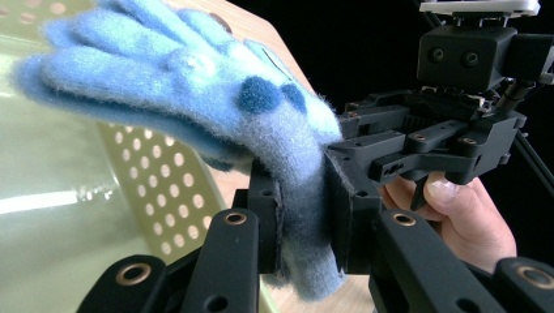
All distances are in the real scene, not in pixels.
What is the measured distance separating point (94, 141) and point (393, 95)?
0.225 meters

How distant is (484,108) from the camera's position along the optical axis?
160 millimetres

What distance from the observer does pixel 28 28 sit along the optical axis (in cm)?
21.1

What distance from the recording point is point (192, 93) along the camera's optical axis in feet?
0.255

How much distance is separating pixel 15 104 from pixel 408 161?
0.817ft

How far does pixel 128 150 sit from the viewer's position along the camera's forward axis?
20.9cm

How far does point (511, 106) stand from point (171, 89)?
0.198m

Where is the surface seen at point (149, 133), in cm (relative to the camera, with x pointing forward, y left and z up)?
(19.6, 8.8, 1.6)

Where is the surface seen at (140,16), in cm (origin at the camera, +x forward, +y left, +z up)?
(9.5, 4.6, 4.7)

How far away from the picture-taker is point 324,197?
8.5cm

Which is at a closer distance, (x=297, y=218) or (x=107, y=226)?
(x=297, y=218)

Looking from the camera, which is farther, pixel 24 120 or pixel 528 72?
pixel 24 120

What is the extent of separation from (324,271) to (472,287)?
0.156ft

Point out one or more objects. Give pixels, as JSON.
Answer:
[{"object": "glove", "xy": [197, 85]}]

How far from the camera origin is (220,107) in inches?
3.14

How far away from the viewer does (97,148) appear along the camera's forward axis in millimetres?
218

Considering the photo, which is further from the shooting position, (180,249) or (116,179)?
(116,179)

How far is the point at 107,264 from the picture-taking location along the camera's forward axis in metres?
0.186
